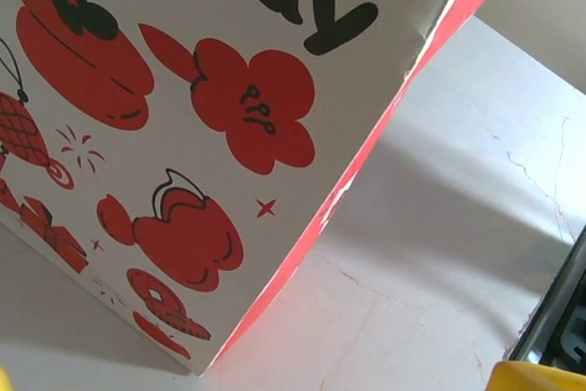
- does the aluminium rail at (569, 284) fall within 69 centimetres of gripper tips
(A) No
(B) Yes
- B
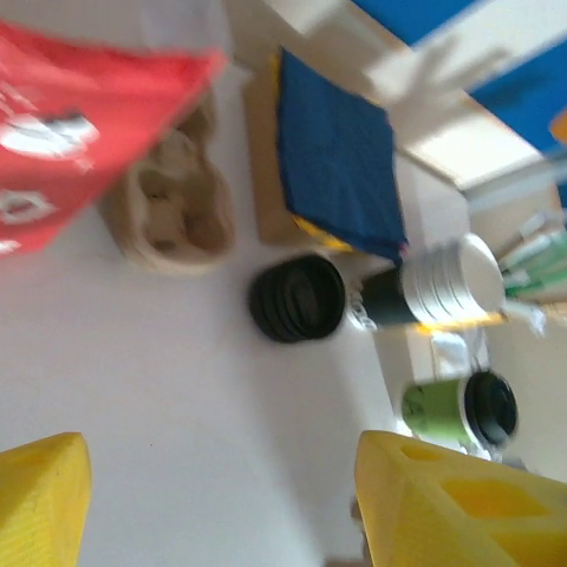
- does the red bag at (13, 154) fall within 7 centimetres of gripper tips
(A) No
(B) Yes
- A
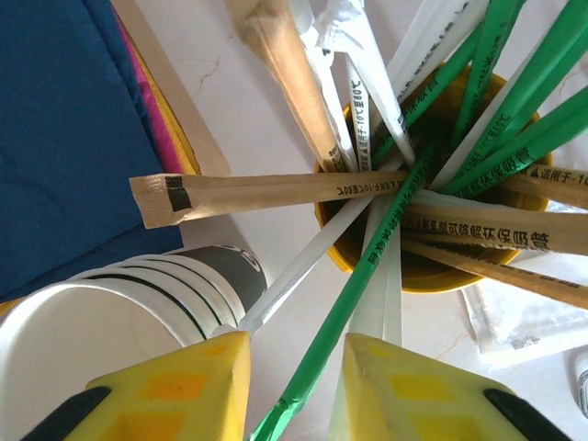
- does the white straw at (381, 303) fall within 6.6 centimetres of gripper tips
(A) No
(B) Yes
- B
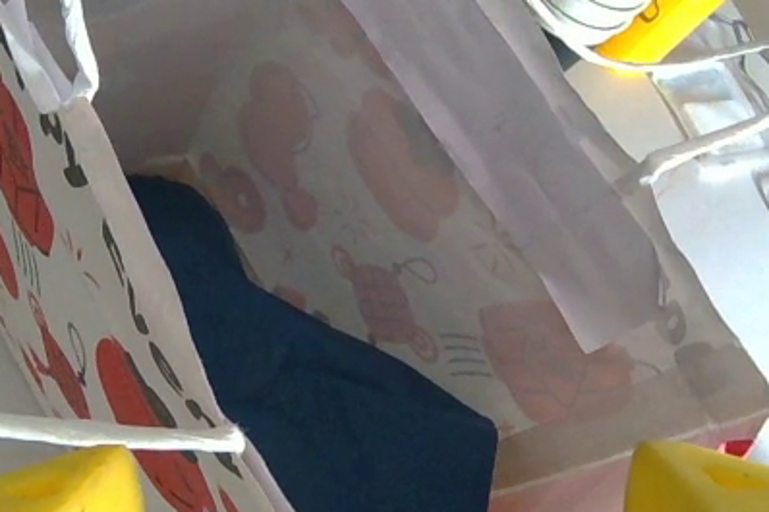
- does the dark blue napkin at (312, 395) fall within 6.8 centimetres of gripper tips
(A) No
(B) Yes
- A
